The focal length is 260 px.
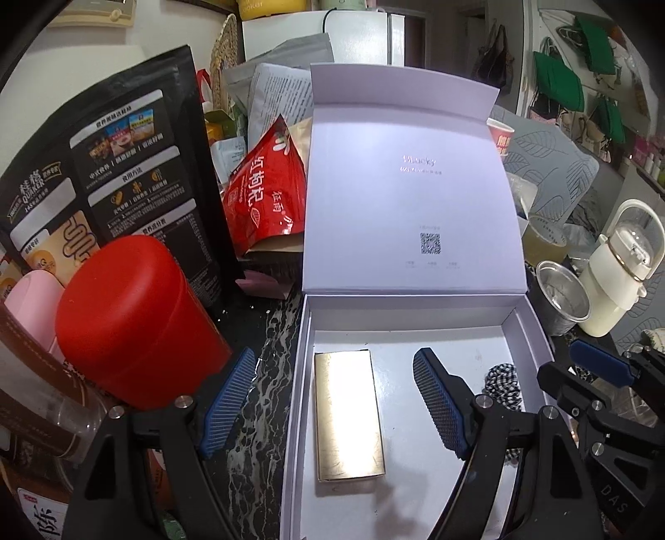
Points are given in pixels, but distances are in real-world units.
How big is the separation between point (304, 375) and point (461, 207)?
206 mm

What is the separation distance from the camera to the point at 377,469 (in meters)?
0.13

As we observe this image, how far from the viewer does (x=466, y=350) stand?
0.23 m

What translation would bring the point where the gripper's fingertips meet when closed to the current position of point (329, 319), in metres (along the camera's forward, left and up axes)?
(0.103, 0.001, -0.001)

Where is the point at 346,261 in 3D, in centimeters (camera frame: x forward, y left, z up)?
(21.3, -1.3, 1.6)

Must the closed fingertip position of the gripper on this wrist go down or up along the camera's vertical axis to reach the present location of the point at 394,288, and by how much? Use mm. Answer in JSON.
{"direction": "up", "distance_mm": 29}

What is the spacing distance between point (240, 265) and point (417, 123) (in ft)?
0.83

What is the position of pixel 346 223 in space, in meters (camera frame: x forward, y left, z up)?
(0.218, -0.013, 0.050)

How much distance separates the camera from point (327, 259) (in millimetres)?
214

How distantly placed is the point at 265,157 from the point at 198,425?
0.848 feet

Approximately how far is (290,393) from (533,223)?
0.43 meters

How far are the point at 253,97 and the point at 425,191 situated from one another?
0.32 m

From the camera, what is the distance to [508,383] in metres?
0.17

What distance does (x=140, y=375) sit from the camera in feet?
0.34

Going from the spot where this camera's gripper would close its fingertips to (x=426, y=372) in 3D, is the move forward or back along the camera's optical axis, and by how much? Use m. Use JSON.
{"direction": "back", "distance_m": 0.030}

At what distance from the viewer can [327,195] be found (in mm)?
223

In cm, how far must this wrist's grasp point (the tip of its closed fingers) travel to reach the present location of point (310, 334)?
9.2

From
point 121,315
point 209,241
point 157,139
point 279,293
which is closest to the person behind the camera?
point 121,315

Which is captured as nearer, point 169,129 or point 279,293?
point 169,129

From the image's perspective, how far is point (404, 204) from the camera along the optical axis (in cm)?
21.9

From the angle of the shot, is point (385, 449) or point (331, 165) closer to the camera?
point (385, 449)

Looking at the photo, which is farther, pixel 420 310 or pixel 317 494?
pixel 420 310

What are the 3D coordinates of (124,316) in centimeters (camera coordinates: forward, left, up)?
(9.1, 9.9, -1.7)

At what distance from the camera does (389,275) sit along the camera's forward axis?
210 mm

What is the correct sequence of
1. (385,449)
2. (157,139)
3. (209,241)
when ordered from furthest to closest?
(209,241), (385,449), (157,139)

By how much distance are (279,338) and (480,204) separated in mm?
245

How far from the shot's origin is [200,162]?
172mm
